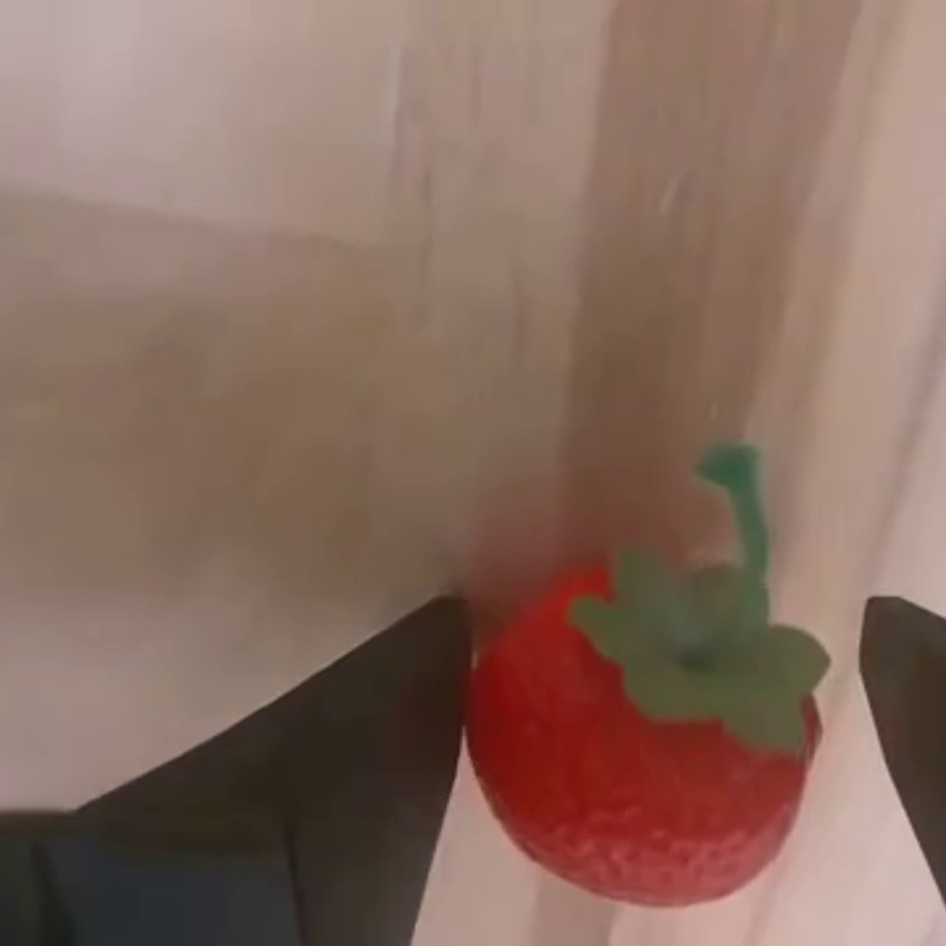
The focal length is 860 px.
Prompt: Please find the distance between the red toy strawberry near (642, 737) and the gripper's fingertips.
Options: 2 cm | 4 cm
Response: 2 cm

